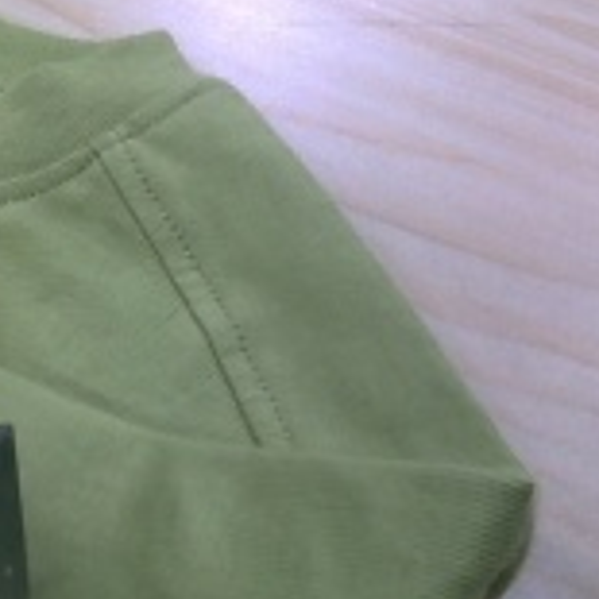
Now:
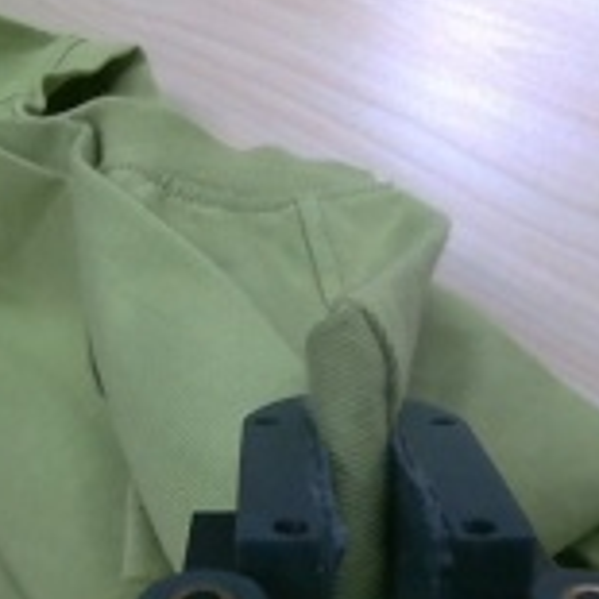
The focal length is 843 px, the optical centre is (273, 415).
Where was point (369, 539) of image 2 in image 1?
moved
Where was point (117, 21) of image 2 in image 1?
out of view
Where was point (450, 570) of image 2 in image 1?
on the gripper
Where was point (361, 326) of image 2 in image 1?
moved
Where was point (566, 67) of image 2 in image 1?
out of view
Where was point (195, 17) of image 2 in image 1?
out of view
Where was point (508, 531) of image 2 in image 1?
on the gripper
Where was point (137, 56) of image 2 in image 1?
out of view
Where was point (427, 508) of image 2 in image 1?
on the gripper
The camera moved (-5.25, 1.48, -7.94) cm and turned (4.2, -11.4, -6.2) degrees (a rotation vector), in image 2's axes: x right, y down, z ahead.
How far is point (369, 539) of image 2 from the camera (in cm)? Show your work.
Same point in image 1: it moved, so can't triangulate
Depth by eye ≈ 9.5 cm
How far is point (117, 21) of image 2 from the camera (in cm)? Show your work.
Same point in image 1: out of view, so can't triangulate
Depth by eye ≈ 34.3 cm
